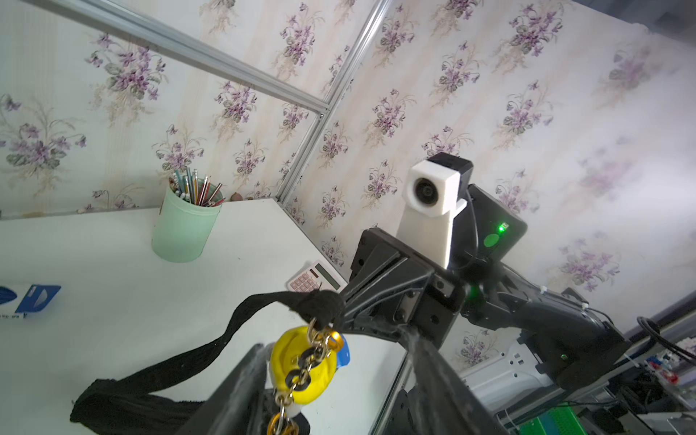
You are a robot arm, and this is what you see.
Vertical fingertip aim correction toward the yellow charm at (321, 378) (wrist cam): down
the yellow charm at (321, 378) L-R distance from jaws (meters; use signs: + is right): -0.013
TCP to the yellow charm at (321, 378) along tool axis (meters): 0.023
